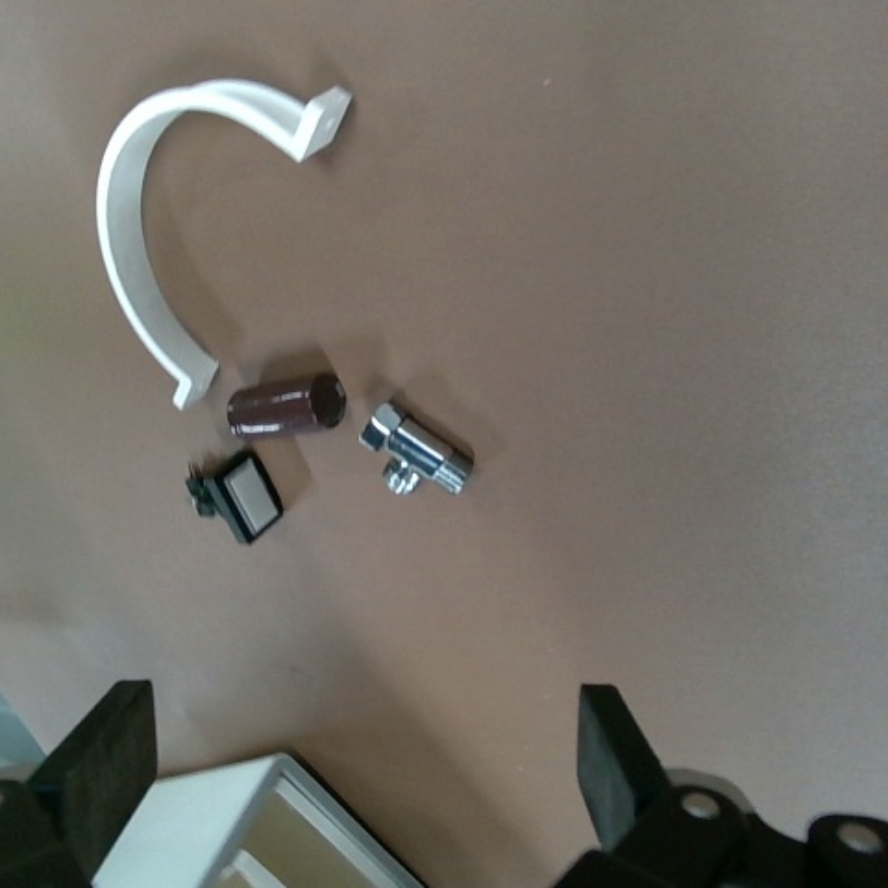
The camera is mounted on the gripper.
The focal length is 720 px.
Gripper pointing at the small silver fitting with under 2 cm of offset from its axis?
No

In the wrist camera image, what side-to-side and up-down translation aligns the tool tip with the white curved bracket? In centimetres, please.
3.4 cm left and 18.1 cm up should do it.

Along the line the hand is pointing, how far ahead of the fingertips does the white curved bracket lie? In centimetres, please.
14.0 cm or so.

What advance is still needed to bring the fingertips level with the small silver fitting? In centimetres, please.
20.2 cm from the fingertips.

